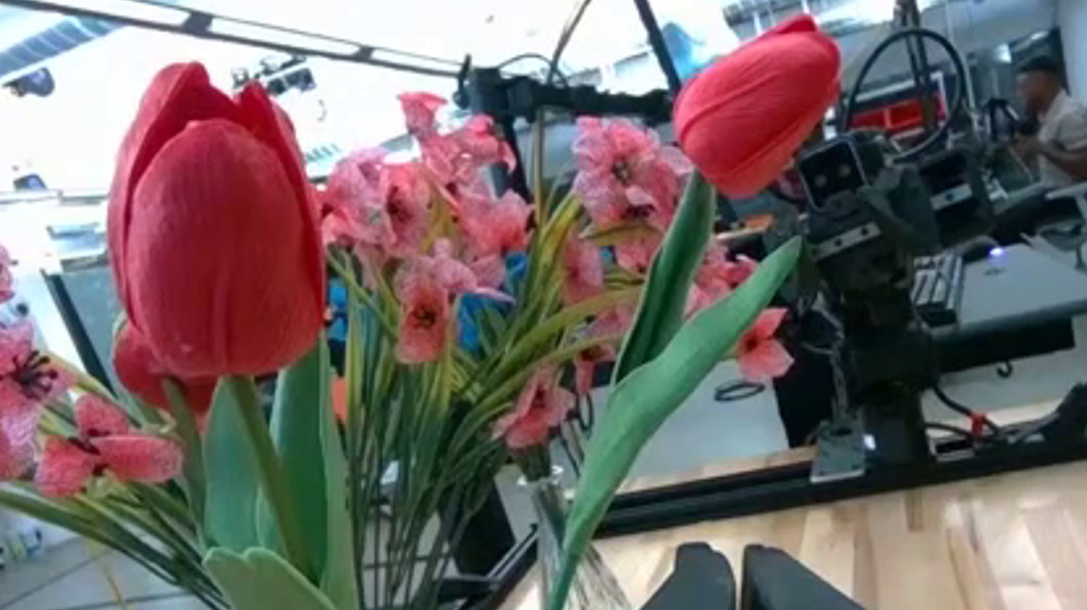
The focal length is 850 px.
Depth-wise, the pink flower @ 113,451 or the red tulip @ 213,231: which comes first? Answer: The red tulip.
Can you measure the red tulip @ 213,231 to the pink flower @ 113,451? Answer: 5 in.
